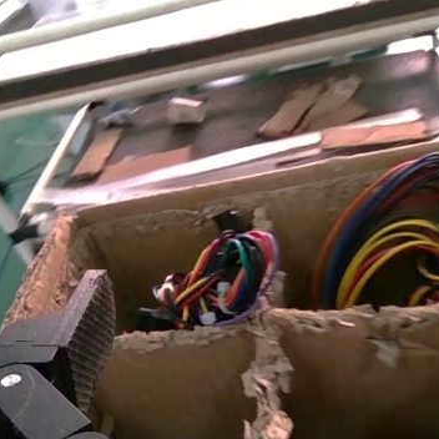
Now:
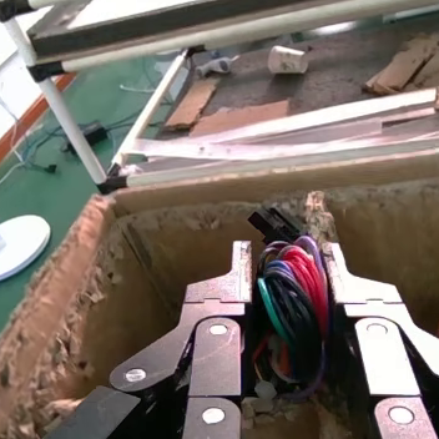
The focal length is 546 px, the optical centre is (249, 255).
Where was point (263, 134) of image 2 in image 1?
[169, 178]
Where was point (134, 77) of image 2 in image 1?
[30, 132]
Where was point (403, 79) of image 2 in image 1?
[291, 124]
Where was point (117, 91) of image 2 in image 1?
[13, 147]
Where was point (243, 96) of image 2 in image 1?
[146, 145]
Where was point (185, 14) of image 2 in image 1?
[90, 71]
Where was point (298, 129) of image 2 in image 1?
[201, 172]
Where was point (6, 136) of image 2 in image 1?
out of view
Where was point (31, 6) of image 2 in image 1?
out of view
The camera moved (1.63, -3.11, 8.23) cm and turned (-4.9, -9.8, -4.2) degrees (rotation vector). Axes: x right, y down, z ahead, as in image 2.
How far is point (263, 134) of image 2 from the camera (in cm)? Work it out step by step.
In image 1: (169, 178)
Lens distortion: small
Without the rotation = (169, 178) rotated by (4.9, 9.8, 4.2) degrees = (270, 128)
Disparity in x = 270 - 263 = 7 px, too small to triangulate
Depth ≈ 129.5 cm
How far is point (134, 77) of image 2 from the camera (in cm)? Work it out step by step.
In image 1: (30, 132)
Lens distortion: small
Without the rotation = (30, 132) rotated by (4.9, 9.8, 4.2) degrees = (139, 77)
Disparity in x = 139 - 134 = 5 px, too small to triangulate
Depth ≈ 305.2 cm
